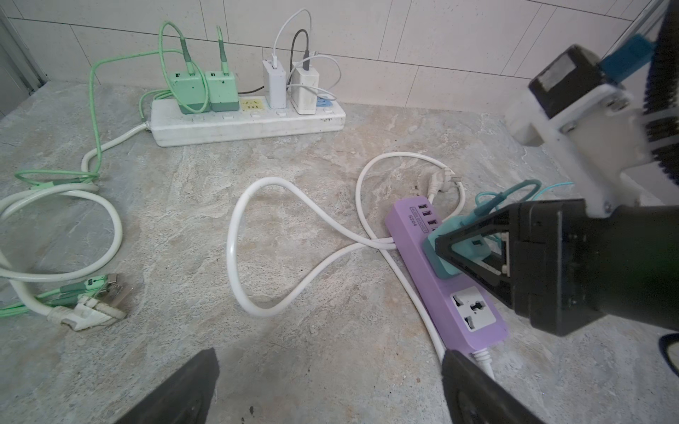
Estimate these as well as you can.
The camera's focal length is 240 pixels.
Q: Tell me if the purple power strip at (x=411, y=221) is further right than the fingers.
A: yes
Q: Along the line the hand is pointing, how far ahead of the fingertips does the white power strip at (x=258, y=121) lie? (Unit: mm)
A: around 341 mm
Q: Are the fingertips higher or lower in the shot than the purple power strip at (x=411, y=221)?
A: lower
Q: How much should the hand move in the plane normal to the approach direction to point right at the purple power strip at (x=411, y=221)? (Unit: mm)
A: 98 mm right, 30 mm down
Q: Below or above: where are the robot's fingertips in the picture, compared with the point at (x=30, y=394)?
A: above
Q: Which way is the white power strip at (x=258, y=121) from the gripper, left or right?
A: left
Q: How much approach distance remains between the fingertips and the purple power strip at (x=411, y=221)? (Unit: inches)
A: around 7.1 in
